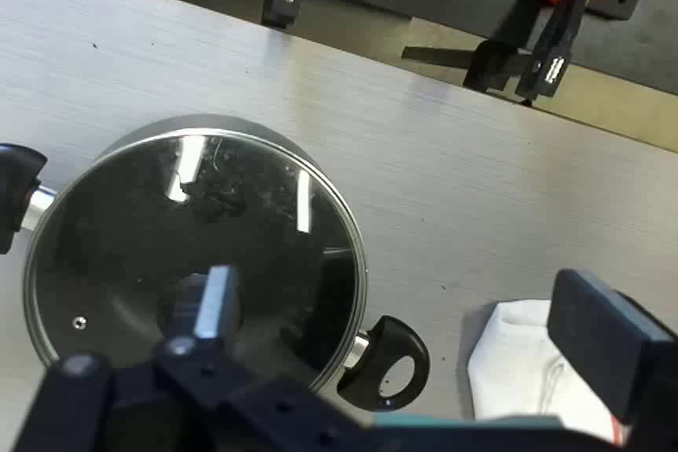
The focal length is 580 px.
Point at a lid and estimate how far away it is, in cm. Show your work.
Location: (200, 198)
Opposite edges: (36, 236), (364, 268)
Apparent span = sqrt((364 - 36)^2 + (268 - 236)^2) = 330 px
Physical span: about 23.5 cm
Distance = focal length * physical span / apparent span = 580 * 23.5 / 330 = 41.3 cm
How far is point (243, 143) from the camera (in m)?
0.397
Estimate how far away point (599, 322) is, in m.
0.136
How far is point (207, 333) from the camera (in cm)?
12.3
